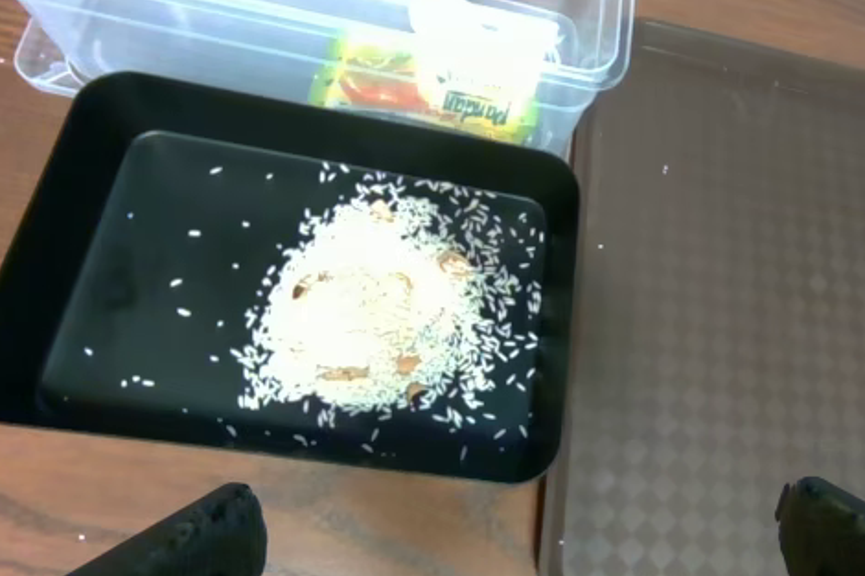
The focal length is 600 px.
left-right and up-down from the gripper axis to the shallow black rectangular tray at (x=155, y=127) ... left 21.0 centimetres and up 1.1 centimetres
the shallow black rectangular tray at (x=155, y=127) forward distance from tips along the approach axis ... 28.1 centimetres
